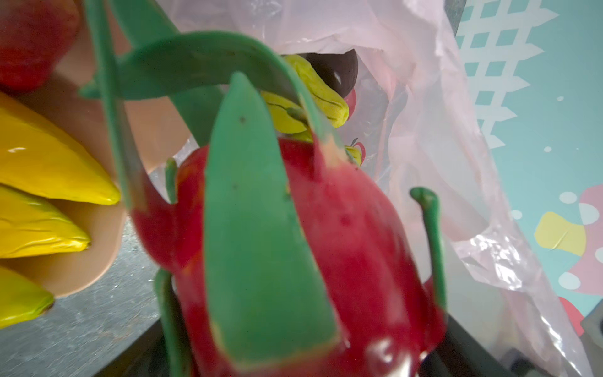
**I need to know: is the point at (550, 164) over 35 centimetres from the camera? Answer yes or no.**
yes

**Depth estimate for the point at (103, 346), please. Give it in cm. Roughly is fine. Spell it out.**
twenty centimetres

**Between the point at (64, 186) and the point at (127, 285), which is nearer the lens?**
the point at (64, 186)

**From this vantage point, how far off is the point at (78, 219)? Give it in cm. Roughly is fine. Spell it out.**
thirteen centimetres

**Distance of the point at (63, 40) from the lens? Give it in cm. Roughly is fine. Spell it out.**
eleven centimetres

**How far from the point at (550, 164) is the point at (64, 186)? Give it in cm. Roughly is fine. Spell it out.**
seventy-one centimetres

